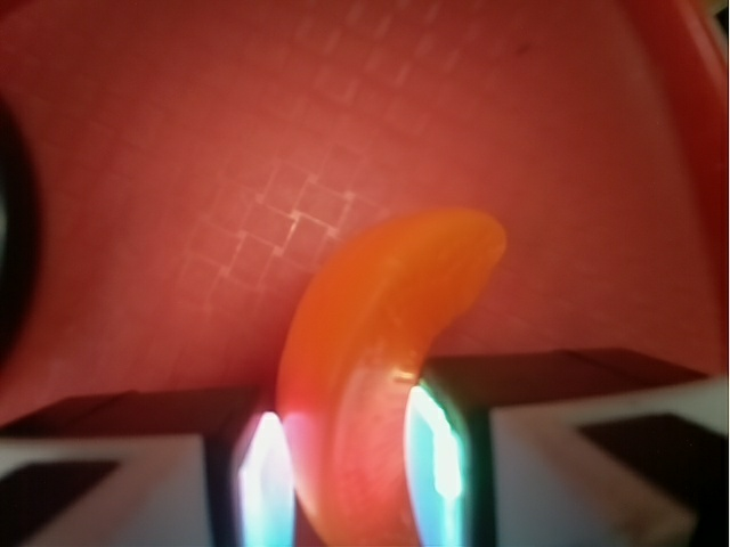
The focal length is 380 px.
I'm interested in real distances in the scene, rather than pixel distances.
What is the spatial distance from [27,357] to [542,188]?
11.5 centimetres

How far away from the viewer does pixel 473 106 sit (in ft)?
0.259

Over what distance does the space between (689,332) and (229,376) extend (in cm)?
10.8

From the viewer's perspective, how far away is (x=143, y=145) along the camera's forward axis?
7.5cm

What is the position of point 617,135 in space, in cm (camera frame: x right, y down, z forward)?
(6.2, -3.3, 8.2)

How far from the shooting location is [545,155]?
0.264ft

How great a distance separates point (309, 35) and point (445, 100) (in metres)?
0.032

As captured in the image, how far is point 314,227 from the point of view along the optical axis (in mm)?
77

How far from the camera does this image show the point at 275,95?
7.6cm

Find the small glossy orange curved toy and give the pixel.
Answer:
(382, 343)

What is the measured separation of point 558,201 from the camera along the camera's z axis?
81 mm

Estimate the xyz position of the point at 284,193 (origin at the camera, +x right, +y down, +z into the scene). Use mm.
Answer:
(-13, -17, 76)

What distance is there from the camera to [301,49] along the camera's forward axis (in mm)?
77

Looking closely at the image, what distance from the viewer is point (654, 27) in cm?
7.8

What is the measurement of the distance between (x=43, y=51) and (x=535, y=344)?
0.410 ft
